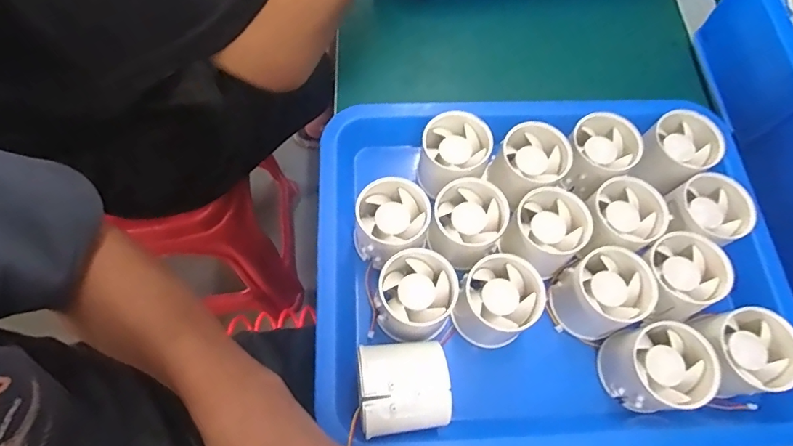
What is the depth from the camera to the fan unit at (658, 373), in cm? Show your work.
Edges: (597, 366), (720, 366)
Real size across the line of sight ~ 8.0 cm
Size in pixels = 720 - 597 = 123 px
Focal length ~ 460 px
Distance = focal length * real size / size in pixels = 460 * 8.0 / 123 = 29.9 cm
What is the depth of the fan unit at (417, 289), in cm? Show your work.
Edges: (417, 248), (417, 341)
Real size across the line of sight ~ 6.4 cm
Size in pixels = 341 - 248 = 93 px
Distance = focal length * real size / size in pixels = 460 * 6.4 / 93 = 31.7 cm
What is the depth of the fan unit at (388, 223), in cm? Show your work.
Edges: (380, 178), (379, 269)
Real size across the line of sight ~ 6.6 cm
Size in pixels = sqrt((380 - 379)**2 + (269 - 178)**2) = 91 px
Distance = focal length * real size / size in pixels = 460 * 6.6 / 91 = 33.4 cm
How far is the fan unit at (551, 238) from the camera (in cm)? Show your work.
Edges: (574, 194), (528, 262)
Real size across the line of sight ~ 6.0 cm
Size in pixels = sqrt((574 - 528)**2 + (262 - 194)**2) = 82 px
Distance = focal length * real size / size in pixels = 460 * 6.0 / 82 = 33.7 cm
